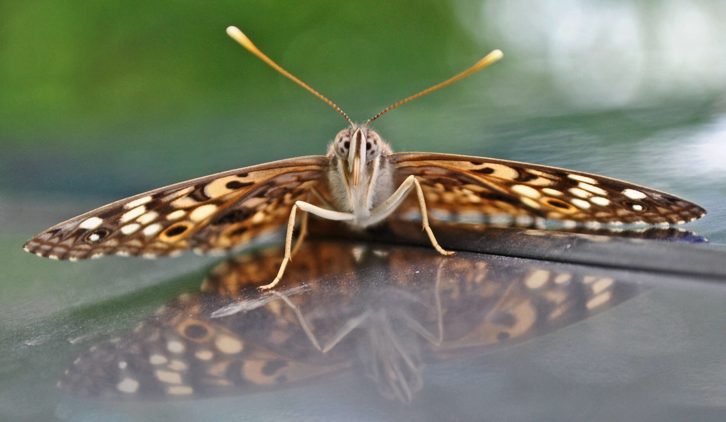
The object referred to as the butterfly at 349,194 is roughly 5.2 centimetres long.
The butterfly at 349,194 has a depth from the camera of 6.2 centimetres.
